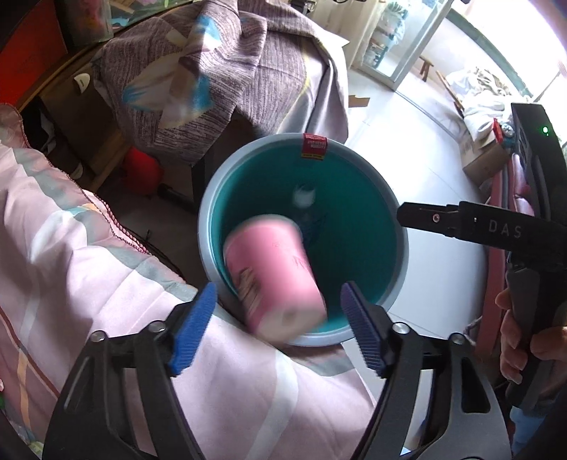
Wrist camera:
Give me the range from the camera to pixel (416, 226). No need to be exact. Reply in plain English.
About 13 centimetres.
How far from the camera would you say pixel (196, 105) is? No need to be exact. Reply in plain English.
Around 19 centimetres.
What's the z-distance of pixel (156, 263) from the camera? No need to be exact. Reply in plain English.
It's 14 centimetres away.
Checking: how far is pixel (431, 357) from my camera right now? No need to be exact. Reply in plain English.
6 centimetres, roughly.
What's the distance to pixel (283, 118) from the camera position? No need to be exact. Reply in plain English.
Estimated at 29 centimetres.
Is pixel (396, 302) less than 100 centimetres out from the lens? Reply YES or NO.
YES.
How much distance separates the camera from pixel (374, 97)? No need to be exact. Reply in plain English.
The depth is 108 centimetres.
Could you work out the distance between pixel (416, 226) and pixel (374, 97)? No need to be exact. Reply in plain English.
Somewhere around 136 centimetres.
